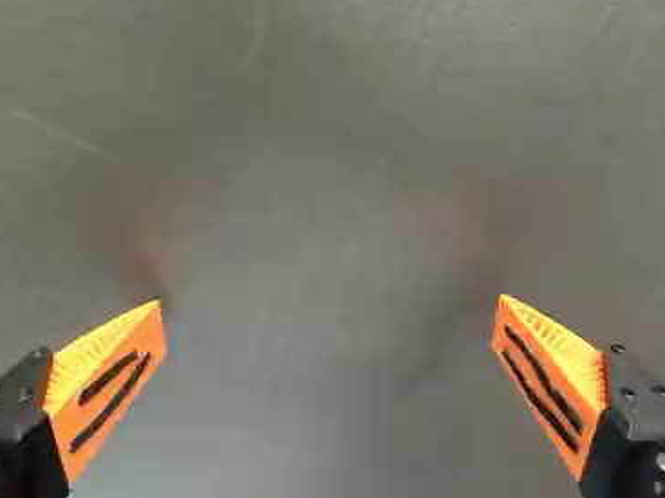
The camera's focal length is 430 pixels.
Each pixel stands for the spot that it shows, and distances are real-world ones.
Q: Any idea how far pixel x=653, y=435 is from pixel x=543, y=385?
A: Approximately 4.1 centimeters
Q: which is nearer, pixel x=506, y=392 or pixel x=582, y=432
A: Pixel x=582, y=432
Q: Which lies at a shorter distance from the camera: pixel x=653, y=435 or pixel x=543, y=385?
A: Pixel x=653, y=435
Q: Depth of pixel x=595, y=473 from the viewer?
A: Approximately 12.3 centimeters
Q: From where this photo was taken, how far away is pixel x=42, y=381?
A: Approximately 12.3 centimeters
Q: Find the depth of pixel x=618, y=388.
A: Approximately 12.3 centimeters
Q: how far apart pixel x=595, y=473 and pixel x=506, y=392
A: Approximately 7.3 centimeters
